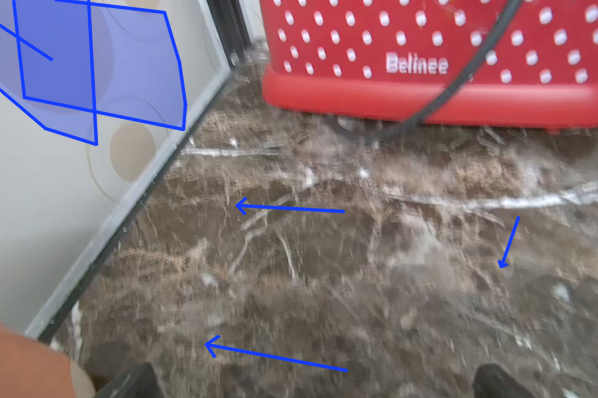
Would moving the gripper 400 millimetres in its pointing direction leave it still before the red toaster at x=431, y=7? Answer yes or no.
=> No
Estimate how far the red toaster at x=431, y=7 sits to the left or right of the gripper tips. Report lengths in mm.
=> right by 77
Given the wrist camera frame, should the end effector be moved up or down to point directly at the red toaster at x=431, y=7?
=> up
